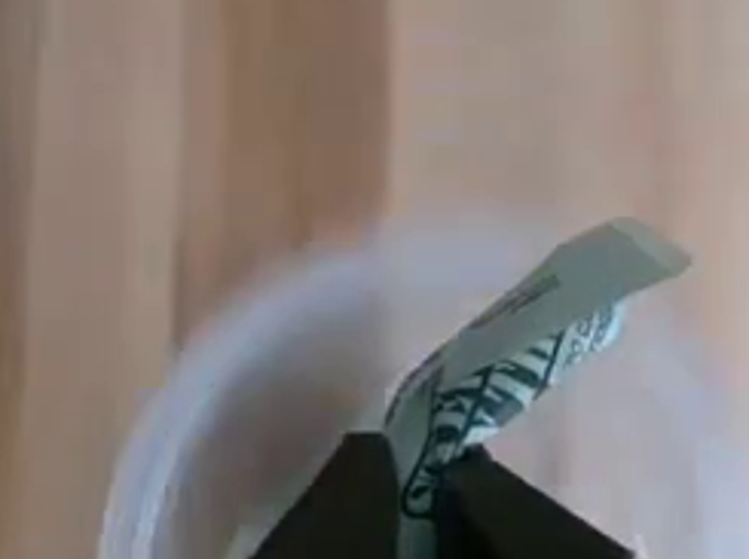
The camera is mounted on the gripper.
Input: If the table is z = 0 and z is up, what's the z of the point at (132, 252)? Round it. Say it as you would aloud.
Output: zero centimetres
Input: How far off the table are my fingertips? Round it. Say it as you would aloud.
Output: nine centimetres
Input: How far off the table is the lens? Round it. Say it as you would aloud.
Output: nineteen centimetres
